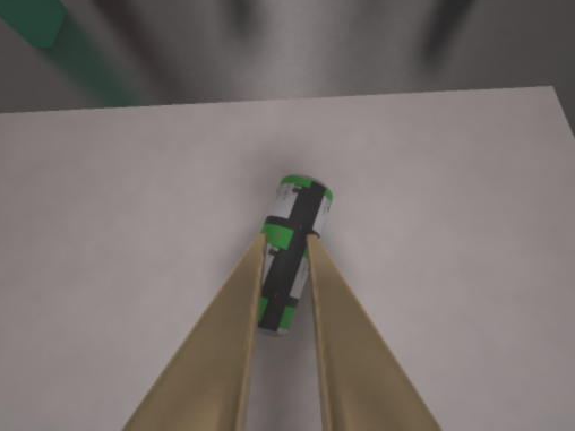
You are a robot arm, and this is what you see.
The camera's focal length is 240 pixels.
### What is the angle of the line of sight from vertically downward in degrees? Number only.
18

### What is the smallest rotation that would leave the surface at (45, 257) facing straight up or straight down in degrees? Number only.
0

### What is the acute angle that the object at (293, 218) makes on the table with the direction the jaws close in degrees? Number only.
71

